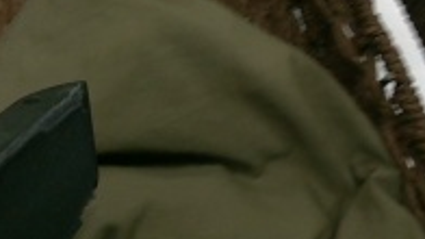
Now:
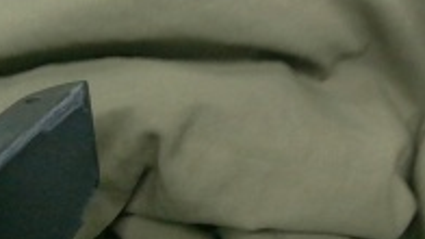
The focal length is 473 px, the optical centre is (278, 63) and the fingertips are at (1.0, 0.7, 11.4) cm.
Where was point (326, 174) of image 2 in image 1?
out of view
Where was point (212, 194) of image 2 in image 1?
out of view
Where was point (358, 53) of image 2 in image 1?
[284, 154]
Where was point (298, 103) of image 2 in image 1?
[231, 197]
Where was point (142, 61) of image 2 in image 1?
[104, 169]
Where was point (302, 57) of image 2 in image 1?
[236, 160]
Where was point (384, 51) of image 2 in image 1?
[305, 151]
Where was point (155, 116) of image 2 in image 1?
[113, 212]
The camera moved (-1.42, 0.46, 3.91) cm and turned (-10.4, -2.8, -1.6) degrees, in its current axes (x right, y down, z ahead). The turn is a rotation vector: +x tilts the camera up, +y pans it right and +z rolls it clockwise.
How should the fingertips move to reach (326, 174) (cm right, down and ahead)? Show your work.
In image 1: out of view, so can't triangulate
Estimated depth ≈ 12.4 cm
Right of the camera = (x - centre x) * depth / focal length = (326 - 278) * 12.4 / 473 = 1.3 cm
Down from the camera = (y - centre y) * depth / focal length = (174 - 63) * 12.4 / 473 = 2.9 cm
Offset = (right, down, depth) - fingertips = (1.3, 2.9, 12.4) - (1.0, 0.7, 11.4) = (0.3, 2.2, 1.0) cm
Between the fingers? no
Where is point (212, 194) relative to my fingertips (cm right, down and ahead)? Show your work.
In image 1: out of view, so can't triangulate
Estimated depth ≈ 11.3 cm
Right of the camera = (x - centre x) * depth / focal length = (212 - 278) * 11.3 / 473 = -1.6 cm
Down from the camera = (y - centre y) * depth / focal length = (194 - 63) * 11.3 / 473 = 3.1 cm
Offset = (right, down, depth) - fingertips = (-1.6, 3.1, 11.3) - (1.0, 0.7, 11.4) = (-2.6, 2.4, -0.1) cm
Between the fingers? no
